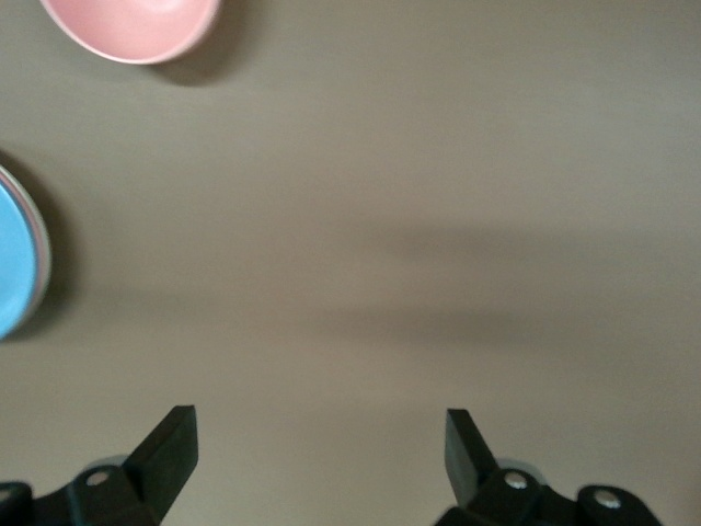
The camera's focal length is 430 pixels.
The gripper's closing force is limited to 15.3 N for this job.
1. depth of the spot at column 665, row 103
Report lengths in m. Digits only.
0.385
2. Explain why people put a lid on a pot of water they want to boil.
A lid traps heat and steam, so the water boils sooner.
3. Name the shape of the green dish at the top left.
It's pink, not green, and looks round.
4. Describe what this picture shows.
Two black gripper fingers reach in from the bottom over a plain greyish-beige surface, with part of a pink rounded dish at the top left and part of a round blue item with a pale rim at the left edge.
5. I need to know if the blue plate seen at column 16, row 263 is closer than 0.6 m to the camera.
Yes
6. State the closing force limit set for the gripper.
15.3 N
